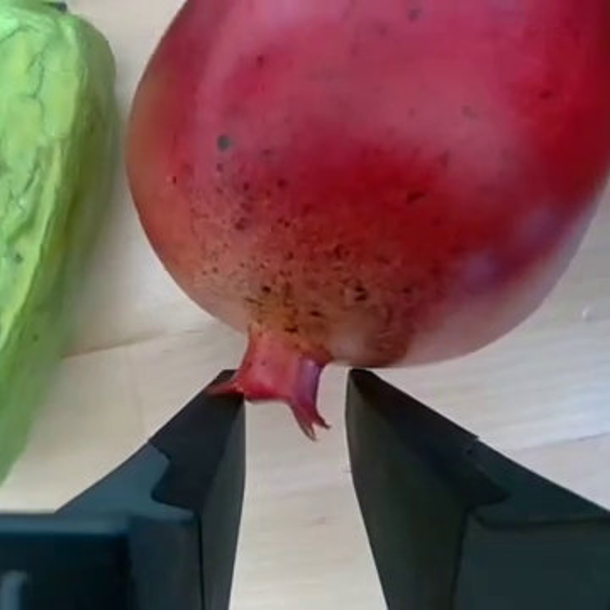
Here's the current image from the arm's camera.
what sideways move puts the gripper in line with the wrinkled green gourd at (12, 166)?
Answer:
left 2.3 in
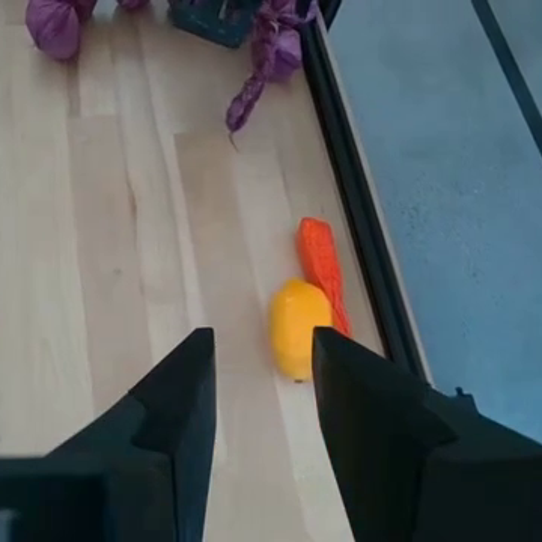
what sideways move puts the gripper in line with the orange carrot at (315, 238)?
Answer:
right 2.7 in
